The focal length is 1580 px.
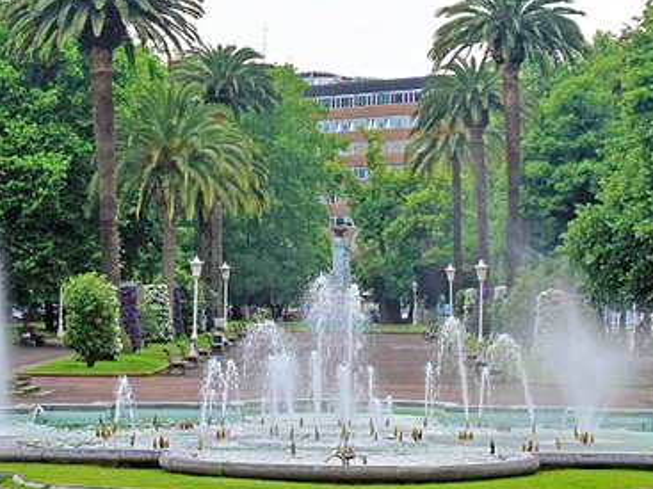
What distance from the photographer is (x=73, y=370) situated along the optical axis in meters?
51.2

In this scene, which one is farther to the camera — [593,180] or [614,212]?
[593,180]

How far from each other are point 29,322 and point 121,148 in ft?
31.9

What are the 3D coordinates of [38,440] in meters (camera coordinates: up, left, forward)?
(-3.42, 5.04, 27.76)

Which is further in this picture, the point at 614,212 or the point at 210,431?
the point at 614,212

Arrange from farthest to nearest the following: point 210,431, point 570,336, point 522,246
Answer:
1. point 522,246
2. point 570,336
3. point 210,431

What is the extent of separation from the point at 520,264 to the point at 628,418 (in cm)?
3719

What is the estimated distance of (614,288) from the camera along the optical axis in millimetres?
52327

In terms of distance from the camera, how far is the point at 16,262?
6502 centimetres

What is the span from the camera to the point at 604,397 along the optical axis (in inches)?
1702

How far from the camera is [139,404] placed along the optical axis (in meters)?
34.9

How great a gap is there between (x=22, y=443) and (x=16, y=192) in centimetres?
3971

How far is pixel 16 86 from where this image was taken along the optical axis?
65218 millimetres

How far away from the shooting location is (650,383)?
51.1m

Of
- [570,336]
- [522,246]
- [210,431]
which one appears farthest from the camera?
[522,246]

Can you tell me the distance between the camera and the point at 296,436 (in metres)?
29.0

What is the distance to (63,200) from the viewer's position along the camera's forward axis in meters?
66.3

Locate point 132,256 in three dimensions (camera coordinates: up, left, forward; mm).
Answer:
(-601, 9385, 76694)

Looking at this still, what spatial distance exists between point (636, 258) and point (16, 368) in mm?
20152

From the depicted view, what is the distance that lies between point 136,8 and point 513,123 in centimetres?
1774

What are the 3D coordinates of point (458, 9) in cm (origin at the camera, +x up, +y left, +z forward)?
(1064, -597, 7156)

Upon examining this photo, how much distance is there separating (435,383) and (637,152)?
9.73m

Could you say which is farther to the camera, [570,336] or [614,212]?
[570,336]
